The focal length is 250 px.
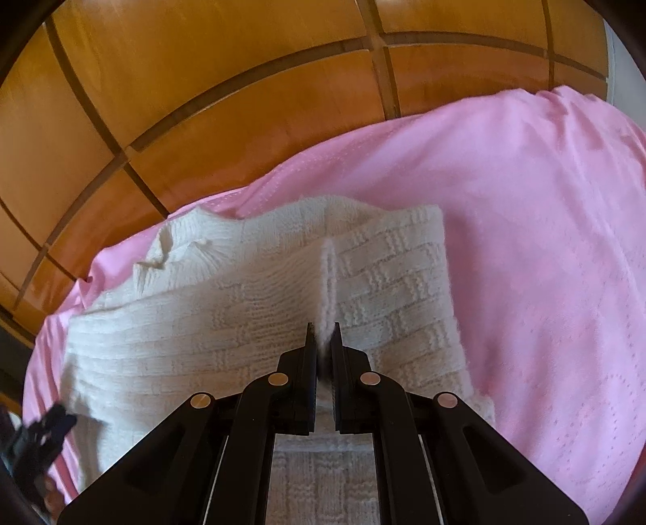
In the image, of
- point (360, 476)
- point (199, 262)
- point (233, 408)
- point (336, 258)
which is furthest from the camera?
point (199, 262)

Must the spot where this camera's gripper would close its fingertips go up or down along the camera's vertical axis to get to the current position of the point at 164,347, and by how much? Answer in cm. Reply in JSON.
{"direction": "down", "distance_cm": 3.0}

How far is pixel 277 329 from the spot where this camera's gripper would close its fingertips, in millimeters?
36

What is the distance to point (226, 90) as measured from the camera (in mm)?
227

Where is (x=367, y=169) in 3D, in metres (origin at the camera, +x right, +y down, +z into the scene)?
(0.043, -0.096, 0.223)

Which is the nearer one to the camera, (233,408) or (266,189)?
(233,408)

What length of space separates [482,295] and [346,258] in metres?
0.098

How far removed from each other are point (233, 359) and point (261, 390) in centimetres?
8.8

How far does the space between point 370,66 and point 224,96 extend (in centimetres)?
18.7

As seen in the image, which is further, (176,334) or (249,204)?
(249,204)

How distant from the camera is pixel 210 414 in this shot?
0.199 feet

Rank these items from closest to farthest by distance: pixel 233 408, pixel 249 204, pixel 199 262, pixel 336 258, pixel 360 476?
1. pixel 233 408
2. pixel 360 476
3. pixel 336 258
4. pixel 199 262
5. pixel 249 204

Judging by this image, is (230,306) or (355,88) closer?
(230,306)

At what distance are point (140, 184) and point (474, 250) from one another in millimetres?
430

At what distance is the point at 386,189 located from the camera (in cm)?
20.9

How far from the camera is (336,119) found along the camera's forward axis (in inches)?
11.32

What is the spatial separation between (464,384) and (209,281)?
0.652 feet

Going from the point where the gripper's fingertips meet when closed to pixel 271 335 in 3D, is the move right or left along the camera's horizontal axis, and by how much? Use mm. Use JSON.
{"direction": "left", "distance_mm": 33}

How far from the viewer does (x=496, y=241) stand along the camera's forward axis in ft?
0.510

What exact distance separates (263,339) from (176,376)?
8.3 cm

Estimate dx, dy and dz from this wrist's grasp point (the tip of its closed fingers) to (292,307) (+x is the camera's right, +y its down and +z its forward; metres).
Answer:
(-0.020, -0.012, 0.023)

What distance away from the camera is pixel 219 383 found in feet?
0.462

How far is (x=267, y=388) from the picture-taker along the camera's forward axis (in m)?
0.073

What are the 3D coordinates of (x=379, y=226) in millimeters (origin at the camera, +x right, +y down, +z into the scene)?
(37, -28, 157)

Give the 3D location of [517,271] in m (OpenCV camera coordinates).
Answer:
(0.144, 0.003, 0.140)

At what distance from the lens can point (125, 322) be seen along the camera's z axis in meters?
0.195

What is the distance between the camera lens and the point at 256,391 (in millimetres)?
72
